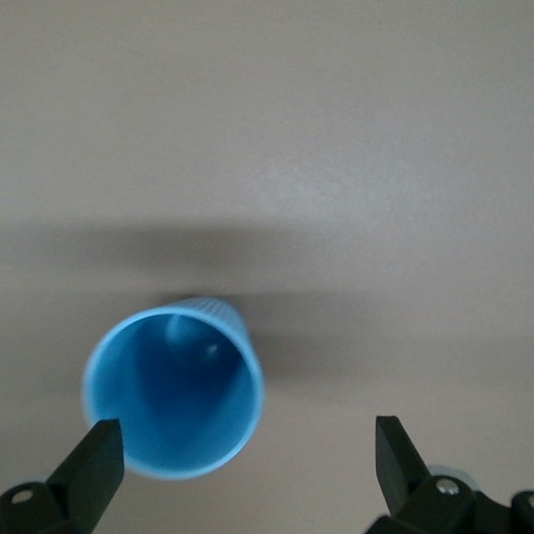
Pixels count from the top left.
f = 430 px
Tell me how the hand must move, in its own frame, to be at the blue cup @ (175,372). 5.7 cm left, 2.4 cm down and 12.4 cm forward
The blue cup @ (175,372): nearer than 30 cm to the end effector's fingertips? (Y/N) Y
